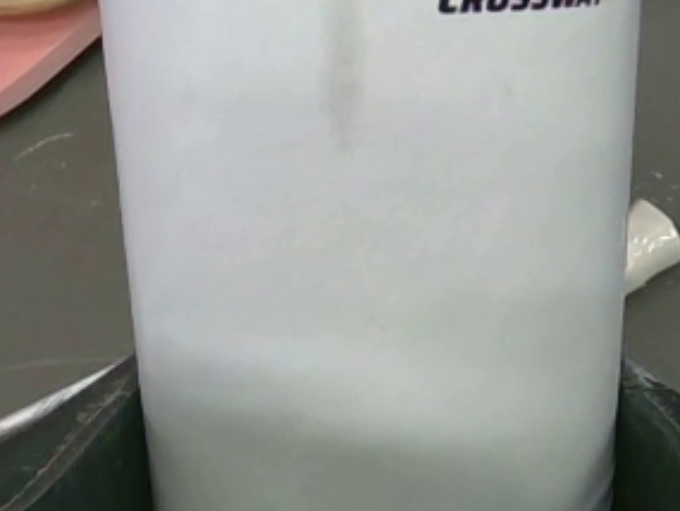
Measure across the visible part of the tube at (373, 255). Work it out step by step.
True span ≈ 5.5 cm
Endpoints: (127, 255), (623, 255)
Apparent span = 623 - 127 = 496 px
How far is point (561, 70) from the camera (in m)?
0.09
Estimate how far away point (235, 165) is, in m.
0.09
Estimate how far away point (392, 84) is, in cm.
8.5
